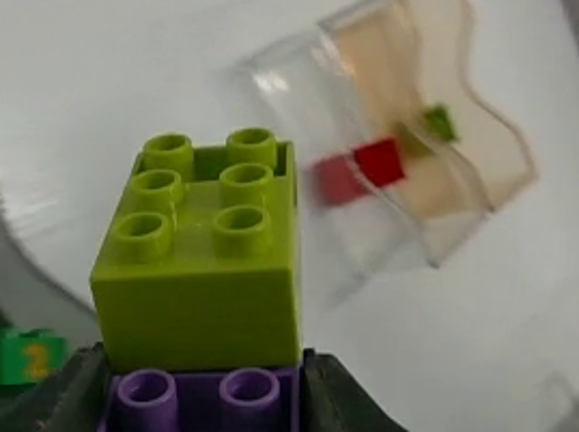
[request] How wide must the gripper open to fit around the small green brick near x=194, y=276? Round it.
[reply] roughly 0.03 meters
